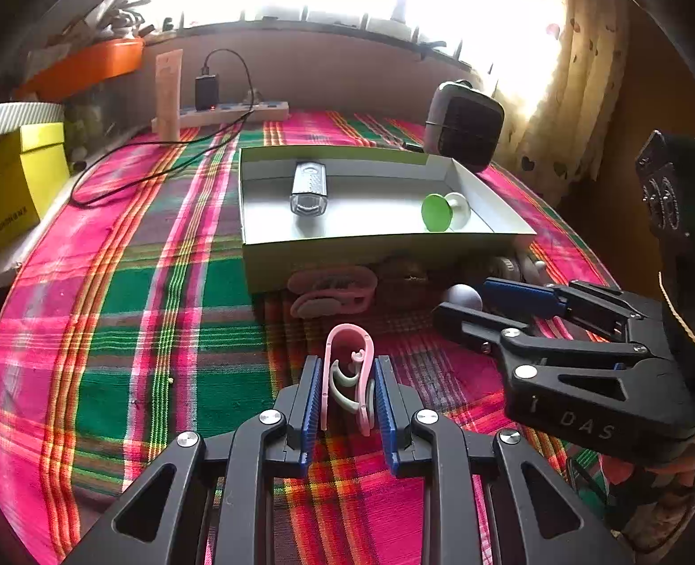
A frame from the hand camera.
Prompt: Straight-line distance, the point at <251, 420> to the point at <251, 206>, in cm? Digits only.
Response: 17.6

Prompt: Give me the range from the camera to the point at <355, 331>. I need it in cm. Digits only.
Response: 12.1

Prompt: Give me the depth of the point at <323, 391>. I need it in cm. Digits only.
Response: 10.2

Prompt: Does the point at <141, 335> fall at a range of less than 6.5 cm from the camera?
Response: Nope.

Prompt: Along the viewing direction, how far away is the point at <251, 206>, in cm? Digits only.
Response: 20.6

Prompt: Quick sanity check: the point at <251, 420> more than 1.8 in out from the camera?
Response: Yep.

